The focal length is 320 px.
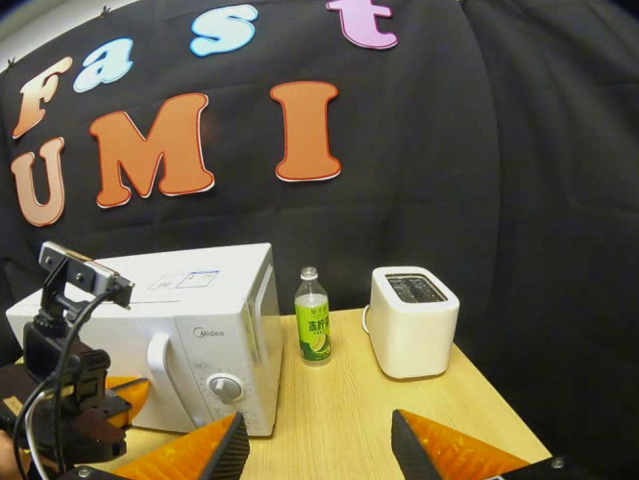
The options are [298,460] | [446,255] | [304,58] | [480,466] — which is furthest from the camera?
[446,255]

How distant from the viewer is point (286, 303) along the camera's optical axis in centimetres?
77.9

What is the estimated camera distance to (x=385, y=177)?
727 mm

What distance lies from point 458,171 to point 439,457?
0.79 m

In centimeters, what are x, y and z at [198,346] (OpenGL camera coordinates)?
(-13.4, -13.0, -29.9)

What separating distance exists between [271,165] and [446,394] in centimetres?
64.8

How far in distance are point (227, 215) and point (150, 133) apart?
33.0 centimetres

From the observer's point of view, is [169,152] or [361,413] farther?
[169,152]

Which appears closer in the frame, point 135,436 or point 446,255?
point 135,436

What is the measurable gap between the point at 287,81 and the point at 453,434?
79.0cm

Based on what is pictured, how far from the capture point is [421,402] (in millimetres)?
400

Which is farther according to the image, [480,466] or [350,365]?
[350,365]

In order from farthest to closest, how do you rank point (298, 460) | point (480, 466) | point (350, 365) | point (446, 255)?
point (446, 255), point (350, 365), point (298, 460), point (480, 466)

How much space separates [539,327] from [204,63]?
114.5 cm

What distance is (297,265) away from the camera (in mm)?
759

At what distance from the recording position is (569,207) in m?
0.53

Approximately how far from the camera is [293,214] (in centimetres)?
73.2

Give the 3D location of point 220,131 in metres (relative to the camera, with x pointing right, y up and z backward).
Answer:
(-0.233, 0.304, -0.673)

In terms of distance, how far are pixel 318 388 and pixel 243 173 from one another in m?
0.55

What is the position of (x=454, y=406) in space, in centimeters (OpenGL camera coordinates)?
(21.4, -28.4, -37.6)

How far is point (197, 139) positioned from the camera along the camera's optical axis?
2.204ft

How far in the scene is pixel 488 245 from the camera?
2.546 feet

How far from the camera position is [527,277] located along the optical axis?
0.66 meters
